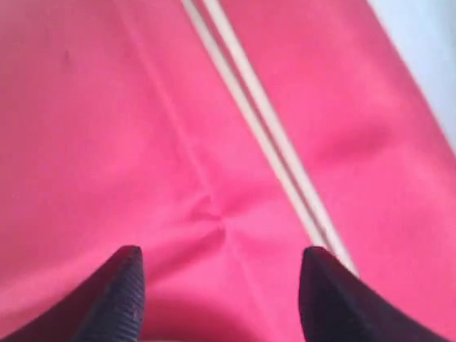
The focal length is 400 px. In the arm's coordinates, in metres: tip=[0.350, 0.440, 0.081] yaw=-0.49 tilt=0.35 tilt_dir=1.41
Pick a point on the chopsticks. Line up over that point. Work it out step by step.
Chopsticks: at (255, 114)
Going straight down, the gripper lands at: (240, 222)
Error right in the image ≈ 0.006 m
Error up in the image ≈ 0.057 m
Image right, in the arm's axes = (cos(yaw), sin(yaw)) = (cos(-0.49), sin(-0.49)) = (0.882, -0.471)
Image up, in the arm's axes = (-sin(yaw), cos(yaw)) = (0.471, 0.882)
Move = error right · image right + error up · image up = 0.006 · (0.882, -0.471) + 0.057 · (0.471, 0.882) = (0.032, 0.047) m
New position = tip + move = (0.350, 0.440) + (0.032, 0.047) = (0.382, 0.487) m
Distance to move = √(0.032² + 0.047²) = 0.057 m
Lined up to begin with (within 0.02 m)? 0.057 ≥ 0.02, so no
